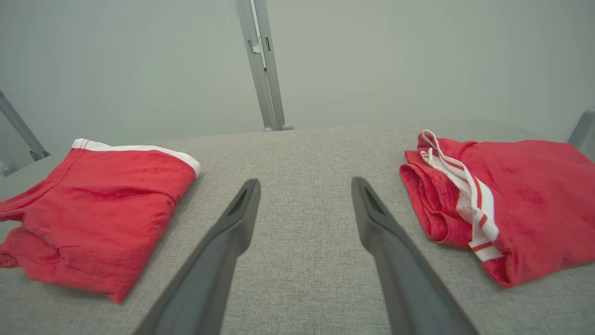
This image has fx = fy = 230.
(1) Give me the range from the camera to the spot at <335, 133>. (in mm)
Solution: 404 mm
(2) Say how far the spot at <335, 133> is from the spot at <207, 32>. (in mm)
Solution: 498 mm
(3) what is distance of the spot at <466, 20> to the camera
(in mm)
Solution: 559 mm
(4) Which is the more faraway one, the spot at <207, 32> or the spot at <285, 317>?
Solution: the spot at <207, 32>
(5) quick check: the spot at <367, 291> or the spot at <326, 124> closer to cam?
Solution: the spot at <367, 291>
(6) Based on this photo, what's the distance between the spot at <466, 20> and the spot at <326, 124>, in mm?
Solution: 447 mm
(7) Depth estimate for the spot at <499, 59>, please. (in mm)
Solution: 593 mm
